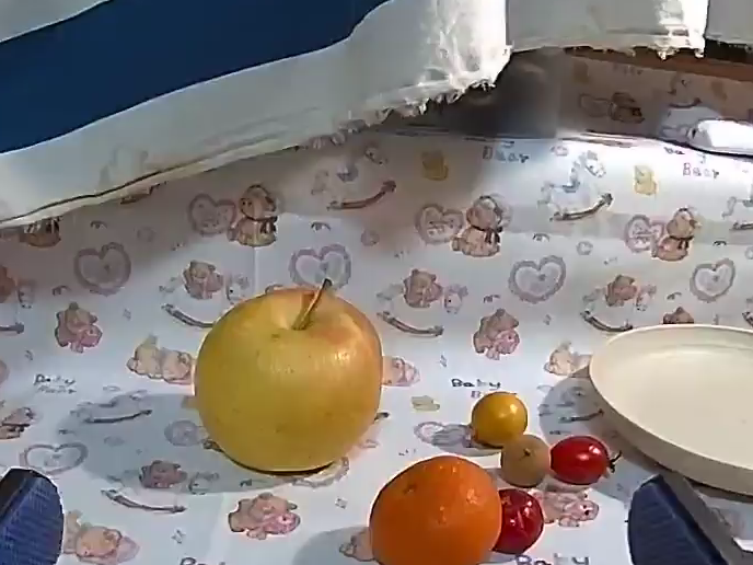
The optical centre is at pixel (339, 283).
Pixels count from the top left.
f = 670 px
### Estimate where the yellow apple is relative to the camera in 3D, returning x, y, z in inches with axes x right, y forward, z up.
-0.9, 11.1, -1.8

